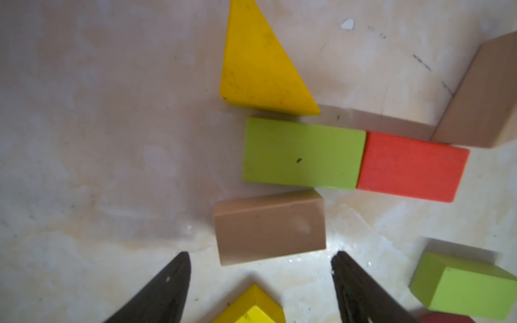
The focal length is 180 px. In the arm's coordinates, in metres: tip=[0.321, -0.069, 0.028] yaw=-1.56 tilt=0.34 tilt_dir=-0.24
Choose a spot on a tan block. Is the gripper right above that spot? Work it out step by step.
Tan block: at (268, 226)
Where the gripper would land: (260, 256)
Error right in the image ≈ 0.004 m
Error up in the image ≈ 0.017 m
Image right, in the arm's axes = (cos(yaw), sin(yaw)) = (cos(-1.56), sin(-1.56)) = (0.011, -1.000)
Image up, in the arm's axes = (-sin(yaw), cos(yaw)) = (1.000, 0.011)
Move = error right * image right + error up * image up = 0.004 * (0.011, -1.000) + 0.017 * (1.000, 0.011) = (0.017, -0.004) m
Target = tip + move = (0.321, -0.069) + (0.017, -0.004) = (0.338, -0.073) m
Length of the move = sqrt(0.017^2 + (-0.004)^2) = 0.017 m
Lined up (within 0.02 m)? 0.017 < 0.02, so yes
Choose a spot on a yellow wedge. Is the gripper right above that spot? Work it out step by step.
Yellow wedge: at (257, 64)
Where the gripper would land: (260, 256)
Error right in the image ≈ -0.002 m
Error up in the image ≈ 0.087 m
Image right, in the arm's axes = (cos(yaw), sin(yaw)) = (cos(-1.56), sin(-1.56)) = (0.011, -1.000)
Image up, in the arm's axes = (-sin(yaw), cos(yaw)) = (1.000, 0.011)
Move = error right * image right + error up * image up = -0.002 * (0.011, -1.000) + 0.087 * (1.000, 0.011) = (0.087, 0.003) m
Target = tip + move = (0.321, -0.069) + (0.087, 0.003) = (0.408, -0.066) m
Length of the move = sqrt(0.087^2 + 0.003^2) = 0.087 m
Lined up (within 0.02 m)? 0.087 >= 0.02, so no
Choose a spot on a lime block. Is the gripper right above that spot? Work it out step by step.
Lime block: at (302, 154)
Where the gripper would land: (260, 256)
Error right in the image ≈ 0.021 m
Error up in the image ≈ 0.053 m
Image right, in the arm's axes = (cos(yaw), sin(yaw)) = (cos(-1.56), sin(-1.56)) = (0.011, -1.000)
Image up, in the arm's axes = (-sin(yaw), cos(yaw)) = (1.000, 0.011)
Move = error right * image right + error up * image up = 0.021 * (0.011, -1.000) + 0.053 * (1.000, 0.011) = (0.053, -0.020) m
Target = tip + move = (0.321, -0.069) + (0.053, -0.020) = (0.374, -0.089) m
Length of the move = sqrt(0.053^2 + (-0.020)^2) = 0.057 m
Lined up (within 0.02 m)? 0.057 >= 0.02, so no
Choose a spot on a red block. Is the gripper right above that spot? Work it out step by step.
Red block: at (412, 167)
Where the gripper would land: (260, 256)
Error right in the image ≈ 0.079 m
Error up in the image ≈ 0.045 m
Image right, in the arm's axes = (cos(yaw), sin(yaw)) = (cos(-1.56), sin(-1.56)) = (0.011, -1.000)
Image up, in the arm's axes = (-sin(yaw), cos(yaw)) = (1.000, 0.011)
Move = error right * image right + error up * image up = 0.079 * (0.011, -1.000) + 0.045 * (1.000, 0.011) = (0.046, -0.079) m
Target = tip + move = (0.321, -0.069) + (0.046, -0.079) = (0.367, -0.148) m
Length of the move = sqrt(0.046^2 + (-0.079)^2) = 0.091 m
Lined up (within 0.02 m)? 0.091 >= 0.02, so no
